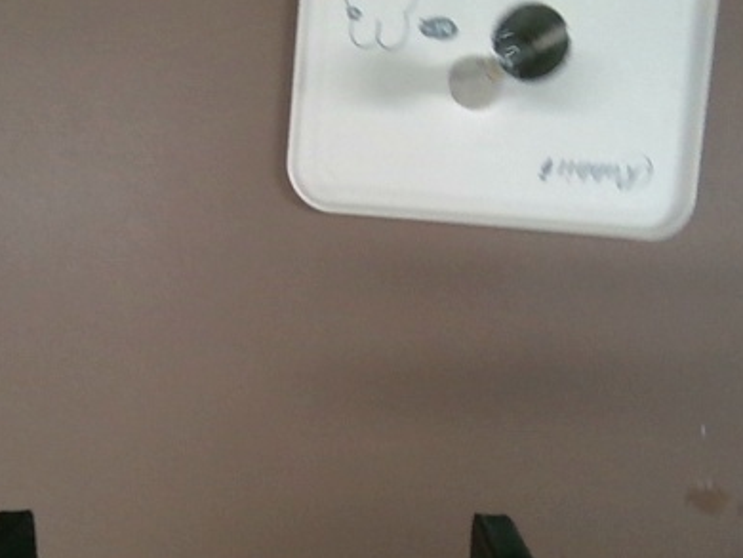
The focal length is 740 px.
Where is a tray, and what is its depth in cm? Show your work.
Pixel: (446, 168)
Endpoints: (296, 53), (708, 89)
Apparent size = √((708 - 296)² + (89 - 53)²) = 414 px
Actual size ≈ 31.3 cm
Distance = focal length × actual size / apparent size = 740 × 31.3 / 414 = 55.9 cm
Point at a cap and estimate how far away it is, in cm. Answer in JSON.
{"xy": [530, 40], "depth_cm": 42.8}
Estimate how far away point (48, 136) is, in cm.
53.0
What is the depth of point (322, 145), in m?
0.540
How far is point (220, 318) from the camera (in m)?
0.548
